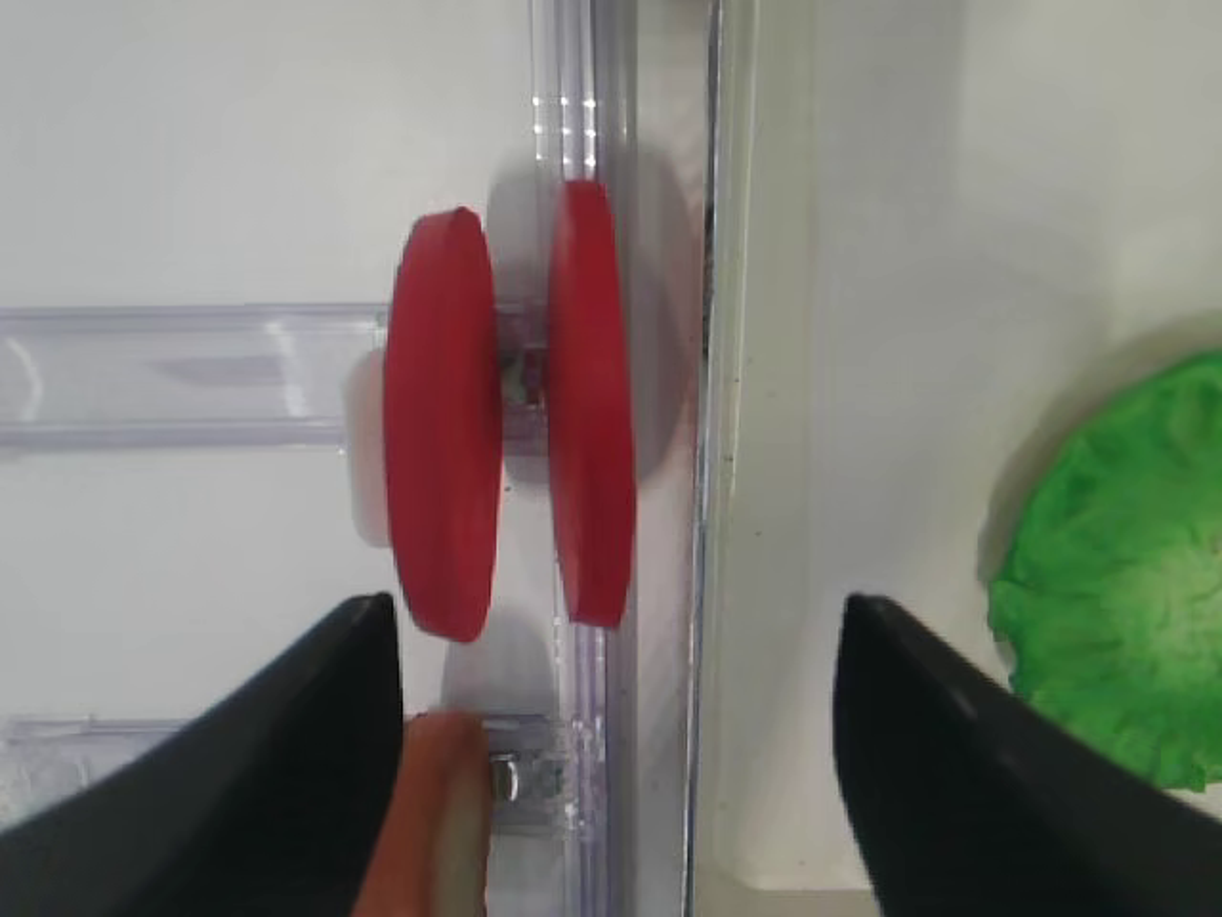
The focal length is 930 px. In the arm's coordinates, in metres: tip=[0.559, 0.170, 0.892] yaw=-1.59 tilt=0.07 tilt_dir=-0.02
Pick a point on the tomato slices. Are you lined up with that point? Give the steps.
Tomato slices: pixel (442, 447)
Where the gripper would land: (617, 537)
Offset right in the image ≈ -0.027 m
Offset up in the image ≈ 0.015 m
Image right, in the arm's axes = (cos(yaw), sin(yaw)) = (cos(-1.59), sin(-1.59)) = (-0.019, -1.000)
Image up, in the arm's axes = (-sin(yaw), cos(yaw)) = (1.000, -0.019)
Move = offset right × image right + offset up × image up = -0.027 × (-0.019, -1.000) + 0.015 × (1.000, -0.019) = (0.016, 0.027) m
Target = tip + move = (0.559, 0.170) + (0.016, 0.027) = (0.575, 0.197) m
Distance to move = √(0.016² + 0.027²) = 0.031 m
Lined up (within 0.02 m)? 0.031 ≥ 0.02, so no
